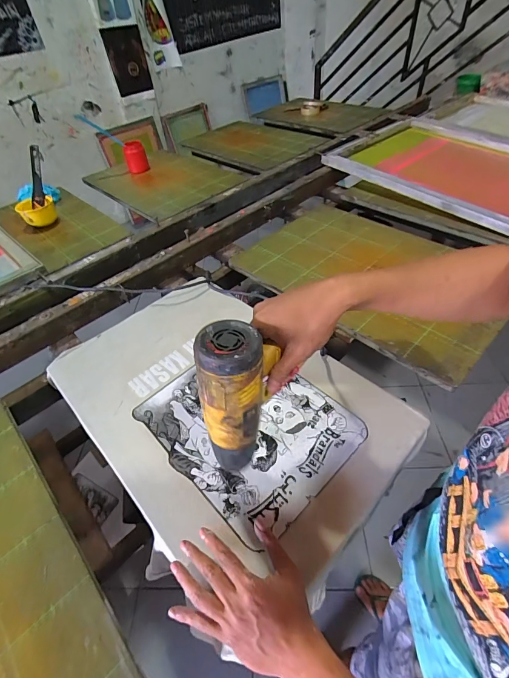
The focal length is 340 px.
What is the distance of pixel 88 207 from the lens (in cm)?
118.5

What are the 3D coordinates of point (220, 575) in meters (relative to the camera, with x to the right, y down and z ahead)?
(-0.038, 0.266, 0.382)

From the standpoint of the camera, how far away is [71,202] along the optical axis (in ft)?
4.021

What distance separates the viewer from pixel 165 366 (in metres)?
0.663

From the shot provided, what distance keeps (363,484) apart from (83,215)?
45.94 inches

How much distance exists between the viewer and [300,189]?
1.080 metres

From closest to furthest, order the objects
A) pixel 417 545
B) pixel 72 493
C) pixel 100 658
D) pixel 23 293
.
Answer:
pixel 100 658 → pixel 417 545 → pixel 23 293 → pixel 72 493

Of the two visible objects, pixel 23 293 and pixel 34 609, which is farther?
pixel 23 293

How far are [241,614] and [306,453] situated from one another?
0.722 feet

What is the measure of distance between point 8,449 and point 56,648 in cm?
29.6

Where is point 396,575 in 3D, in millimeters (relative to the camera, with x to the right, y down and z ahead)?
(479, 798, 1147)

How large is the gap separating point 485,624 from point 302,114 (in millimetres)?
1939

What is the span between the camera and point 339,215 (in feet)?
3.298

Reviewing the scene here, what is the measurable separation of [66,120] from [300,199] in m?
2.081

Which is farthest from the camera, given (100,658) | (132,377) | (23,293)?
(23,293)

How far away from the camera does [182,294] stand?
0.798 metres

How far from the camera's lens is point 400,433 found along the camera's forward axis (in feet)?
1.716

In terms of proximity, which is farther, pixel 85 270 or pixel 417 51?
pixel 417 51

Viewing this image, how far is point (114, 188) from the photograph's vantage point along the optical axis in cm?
123.0

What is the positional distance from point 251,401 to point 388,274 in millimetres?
206

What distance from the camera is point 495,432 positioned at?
1.063 feet

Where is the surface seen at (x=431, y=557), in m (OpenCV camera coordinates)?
(0.220, 0.273, 0.424)

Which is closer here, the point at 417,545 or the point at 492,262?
the point at 492,262
